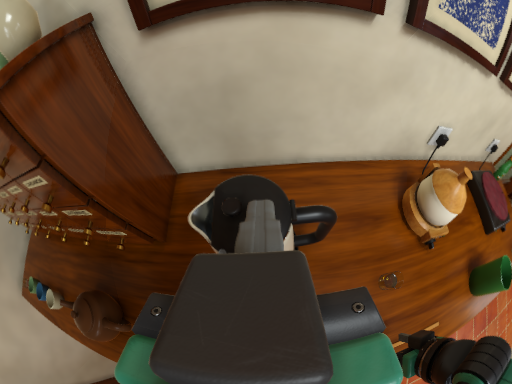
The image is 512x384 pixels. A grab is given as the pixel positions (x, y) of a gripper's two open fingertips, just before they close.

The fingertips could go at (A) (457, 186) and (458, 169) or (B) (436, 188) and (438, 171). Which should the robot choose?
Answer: A

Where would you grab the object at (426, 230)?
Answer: [[456, 167], [469, 193]]

